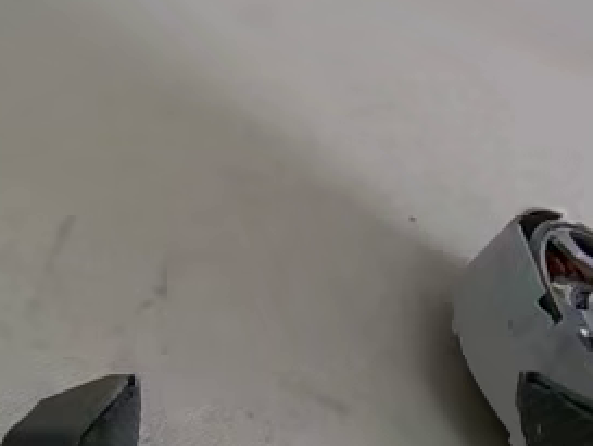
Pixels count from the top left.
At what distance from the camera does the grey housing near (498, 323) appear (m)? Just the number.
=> 0.200
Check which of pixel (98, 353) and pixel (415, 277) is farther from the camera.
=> pixel (415, 277)
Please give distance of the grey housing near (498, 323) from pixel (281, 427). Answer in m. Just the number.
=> 0.063
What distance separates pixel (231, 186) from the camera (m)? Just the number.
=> 0.217
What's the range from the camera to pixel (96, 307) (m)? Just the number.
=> 0.159
